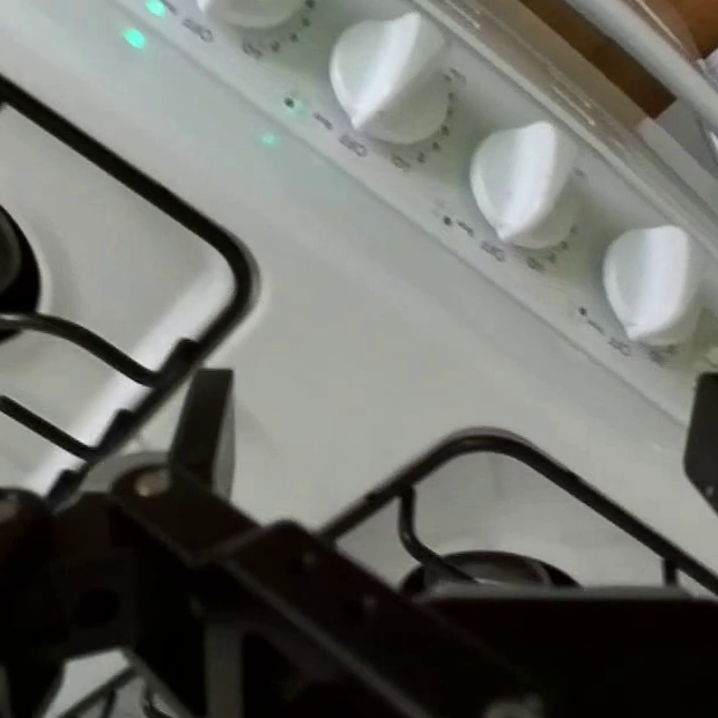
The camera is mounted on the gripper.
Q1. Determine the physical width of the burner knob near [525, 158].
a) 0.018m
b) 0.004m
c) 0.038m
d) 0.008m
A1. c

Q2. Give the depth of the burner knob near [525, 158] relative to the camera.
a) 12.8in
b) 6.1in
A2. a

